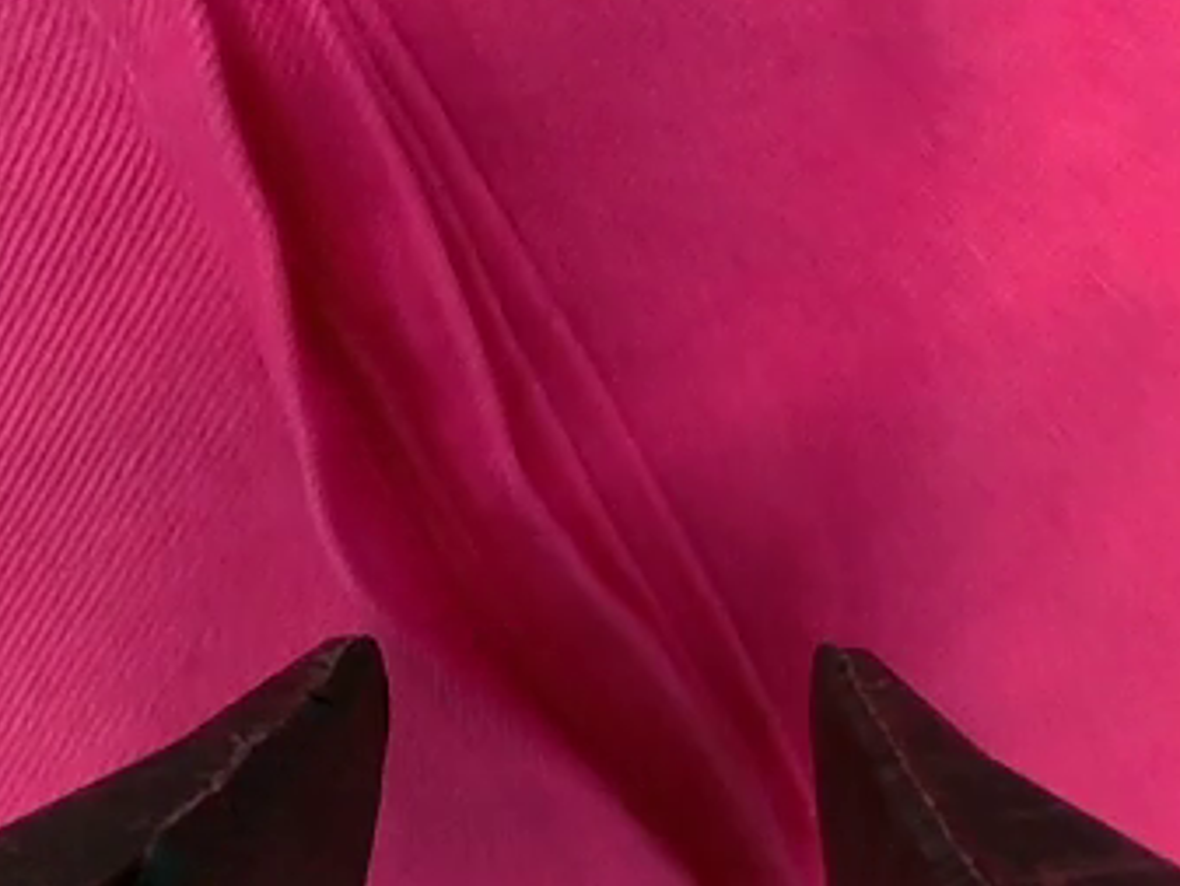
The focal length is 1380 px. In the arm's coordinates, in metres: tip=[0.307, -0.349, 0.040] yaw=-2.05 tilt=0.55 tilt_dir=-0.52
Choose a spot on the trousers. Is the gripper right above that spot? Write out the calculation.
Trousers: pixel (1125, 197)
Going straight down, the gripper lands at: (594, 644)
Gap right in the picture ~ 0.055 m
Gap up in the picture ~ 0.050 m
Picture right, in the arm's axes = (cos(yaw), sin(yaw)) = (cos(-2.05), sin(-2.05)) = (-0.461, -0.887)
Picture up, in the arm's axes = (-sin(yaw), cos(yaw)) = (0.887, -0.461)
Move = gap right * picture right + gap up * picture up = 0.055 * (-0.461, -0.887) + 0.050 * (0.887, -0.461) = (0.019, -0.072) m
New position = tip + move = (0.307, -0.349) + (0.019, -0.072) = (0.326, -0.421) m
Length of the move = sqrt(0.019**2 + (-0.072)**2) = 0.074 m
Lined up (within 0.02 m)? 0.074 >= 0.02, so no
